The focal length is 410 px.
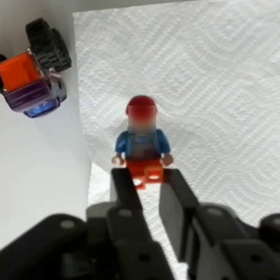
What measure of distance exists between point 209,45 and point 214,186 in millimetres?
109

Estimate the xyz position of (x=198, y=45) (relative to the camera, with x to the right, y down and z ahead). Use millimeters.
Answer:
(39, -64, 287)

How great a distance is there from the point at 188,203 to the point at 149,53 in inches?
6.42

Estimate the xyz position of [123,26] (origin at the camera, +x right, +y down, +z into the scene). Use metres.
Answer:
(-0.011, -0.074, 0.269)

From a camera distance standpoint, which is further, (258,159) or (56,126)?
(258,159)

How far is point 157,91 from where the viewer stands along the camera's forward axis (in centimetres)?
29.4

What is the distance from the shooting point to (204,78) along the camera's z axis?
0.296m

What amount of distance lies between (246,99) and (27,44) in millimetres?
160

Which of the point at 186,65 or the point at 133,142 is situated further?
the point at 186,65

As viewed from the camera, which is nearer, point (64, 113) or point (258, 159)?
point (64, 113)

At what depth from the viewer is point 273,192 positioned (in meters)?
0.340

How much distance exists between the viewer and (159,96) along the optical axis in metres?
0.296

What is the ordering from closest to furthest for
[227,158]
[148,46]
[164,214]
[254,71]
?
[164,214] < [148,46] < [254,71] < [227,158]

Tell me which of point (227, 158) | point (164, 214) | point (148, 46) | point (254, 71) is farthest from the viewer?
point (227, 158)

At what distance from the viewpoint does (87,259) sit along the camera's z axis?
11.8 cm

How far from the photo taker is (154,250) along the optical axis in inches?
4.00

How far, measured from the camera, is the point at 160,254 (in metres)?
0.100

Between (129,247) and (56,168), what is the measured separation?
21.8 centimetres

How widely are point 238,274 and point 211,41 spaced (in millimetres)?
216

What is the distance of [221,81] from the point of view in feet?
0.982

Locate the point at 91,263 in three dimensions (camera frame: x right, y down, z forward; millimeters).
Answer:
(-15, 37, 119)

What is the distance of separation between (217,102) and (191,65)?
0.034m

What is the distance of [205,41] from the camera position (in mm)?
287
